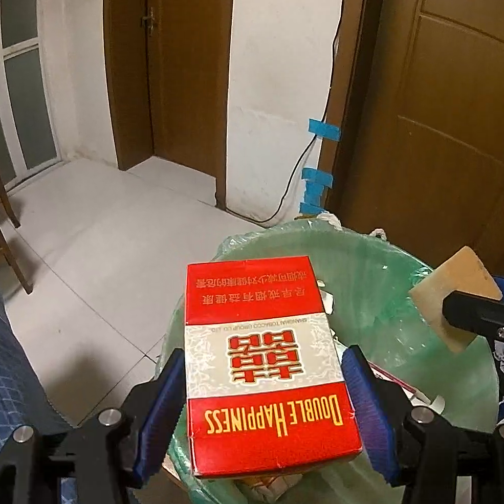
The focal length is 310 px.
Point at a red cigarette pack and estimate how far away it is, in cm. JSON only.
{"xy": [268, 399], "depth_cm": 10.1}
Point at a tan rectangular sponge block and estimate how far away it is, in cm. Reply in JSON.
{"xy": [462, 272], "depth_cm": 15.4}
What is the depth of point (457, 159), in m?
1.028
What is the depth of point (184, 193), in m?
1.792
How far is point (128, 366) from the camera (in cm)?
103.9
